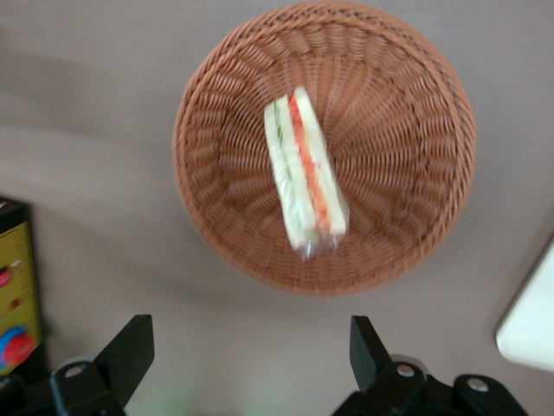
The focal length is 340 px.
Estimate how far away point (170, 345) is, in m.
0.528
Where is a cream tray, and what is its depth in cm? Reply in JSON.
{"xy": [532, 321], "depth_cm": 41.7}
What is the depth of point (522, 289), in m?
0.406
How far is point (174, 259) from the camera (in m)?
0.462
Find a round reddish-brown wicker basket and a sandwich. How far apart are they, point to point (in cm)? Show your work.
Round reddish-brown wicker basket: at (199, 156), depth ~ 36.4 cm
Sandwich: at (303, 169), depth ~ 29.5 cm
Offset in the image plane ~ 11.0 cm
Depth offset = 36.4 - 29.5 = 6.9 cm
Straight-line distance = sqrt(offset in the image plane**2 + depth offset**2) = sqrt(11.0**2 + 6.9**2) = 13.0 cm
